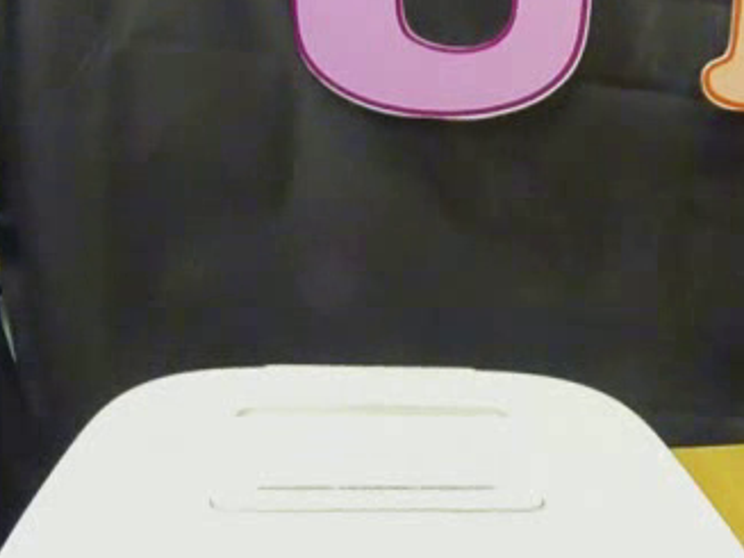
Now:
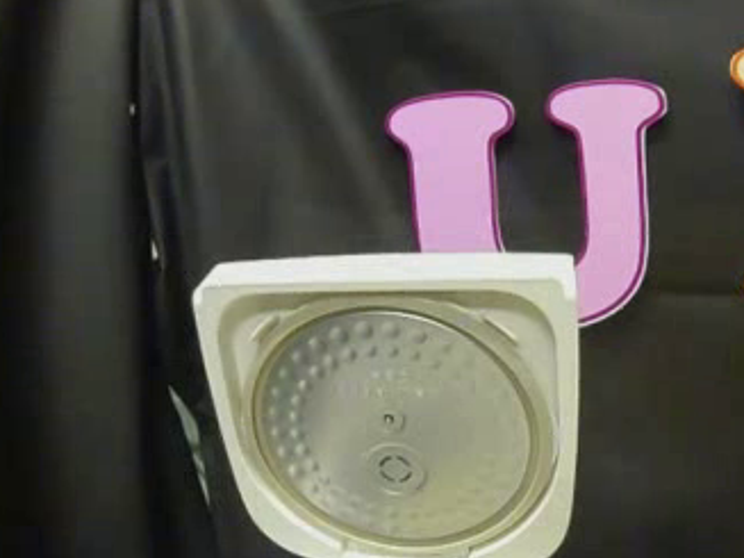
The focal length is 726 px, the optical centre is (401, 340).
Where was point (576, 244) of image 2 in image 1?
[499, 15]
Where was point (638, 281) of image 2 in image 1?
[573, 61]
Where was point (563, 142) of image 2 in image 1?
out of view
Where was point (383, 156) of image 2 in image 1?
out of view
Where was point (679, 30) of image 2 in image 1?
out of view
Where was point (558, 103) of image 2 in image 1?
out of view
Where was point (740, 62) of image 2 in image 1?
out of view
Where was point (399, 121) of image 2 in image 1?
out of view
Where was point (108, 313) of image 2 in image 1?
out of view
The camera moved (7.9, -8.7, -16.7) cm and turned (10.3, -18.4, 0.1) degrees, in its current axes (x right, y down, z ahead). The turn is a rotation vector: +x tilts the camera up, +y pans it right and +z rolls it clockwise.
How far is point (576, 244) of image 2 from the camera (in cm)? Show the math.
Same point in image 1: (499, 15)
Lens distortion: too large to triangulate
Depth by eye ~ 68.9 cm
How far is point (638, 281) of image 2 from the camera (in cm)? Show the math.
Same point in image 1: (573, 61)
Lens distortion: too large to triangulate
Depth by eye ~ 67.3 cm
